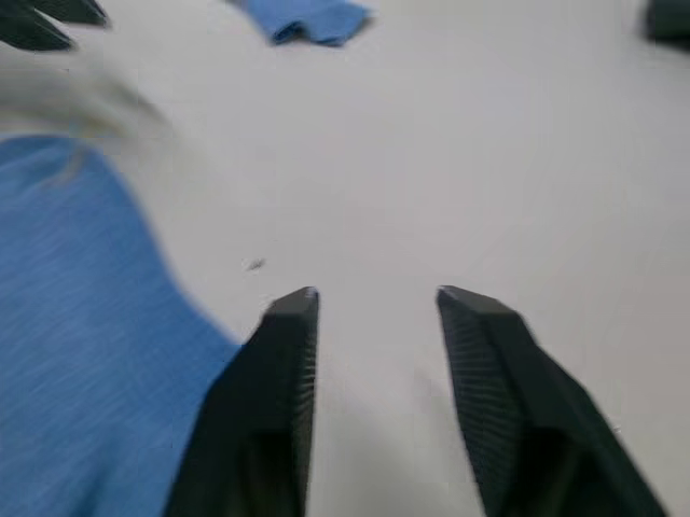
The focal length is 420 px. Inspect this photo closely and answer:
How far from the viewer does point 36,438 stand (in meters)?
0.136

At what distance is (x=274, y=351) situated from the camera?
2.71 inches

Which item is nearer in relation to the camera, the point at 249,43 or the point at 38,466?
the point at 38,466

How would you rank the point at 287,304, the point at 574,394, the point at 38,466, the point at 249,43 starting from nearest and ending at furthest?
the point at 574,394 → the point at 287,304 → the point at 38,466 → the point at 249,43

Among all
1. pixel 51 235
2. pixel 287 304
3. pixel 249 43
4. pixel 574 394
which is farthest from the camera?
pixel 249 43

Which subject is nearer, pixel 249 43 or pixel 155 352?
pixel 155 352

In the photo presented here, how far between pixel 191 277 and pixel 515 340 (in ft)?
0.489

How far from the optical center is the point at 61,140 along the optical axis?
0.232m

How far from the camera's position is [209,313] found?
173 millimetres

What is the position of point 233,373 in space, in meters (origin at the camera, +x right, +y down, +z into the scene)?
(-0.017, 0.018, 0.066)

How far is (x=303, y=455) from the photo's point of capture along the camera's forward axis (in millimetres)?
67

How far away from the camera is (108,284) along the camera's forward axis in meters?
0.174

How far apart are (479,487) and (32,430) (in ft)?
0.467

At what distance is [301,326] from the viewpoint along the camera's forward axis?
2.90 inches

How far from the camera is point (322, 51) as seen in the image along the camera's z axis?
0.325 meters

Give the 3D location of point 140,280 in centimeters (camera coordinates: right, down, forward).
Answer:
(-8.5, 1.0, 17.6)

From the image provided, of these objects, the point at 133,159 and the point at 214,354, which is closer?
the point at 214,354

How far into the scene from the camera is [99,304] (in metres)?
0.168

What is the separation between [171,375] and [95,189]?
11.3 cm

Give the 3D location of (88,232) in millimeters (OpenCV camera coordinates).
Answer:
(-116, -11, 190)

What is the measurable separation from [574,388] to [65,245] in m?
0.201

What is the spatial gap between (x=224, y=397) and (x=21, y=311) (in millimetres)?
150
